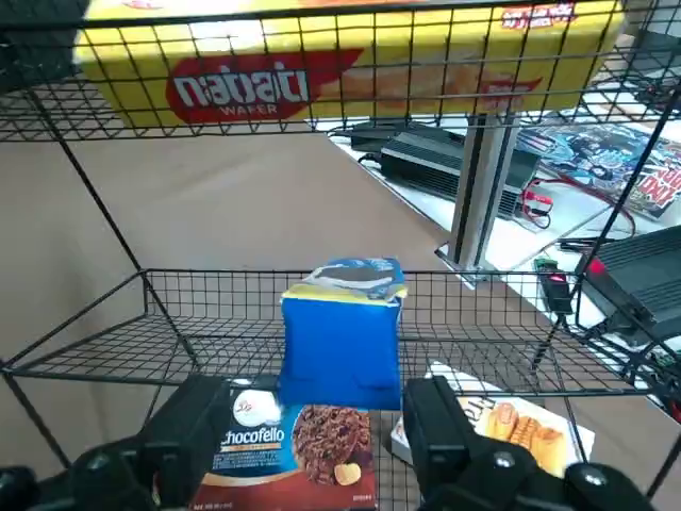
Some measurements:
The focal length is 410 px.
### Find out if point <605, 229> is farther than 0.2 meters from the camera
Yes.

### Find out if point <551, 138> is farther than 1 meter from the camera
No.

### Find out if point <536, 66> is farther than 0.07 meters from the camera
Yes.

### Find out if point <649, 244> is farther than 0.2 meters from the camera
Yes.

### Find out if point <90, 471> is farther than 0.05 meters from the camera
Yes.

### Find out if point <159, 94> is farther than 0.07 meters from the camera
Yes.

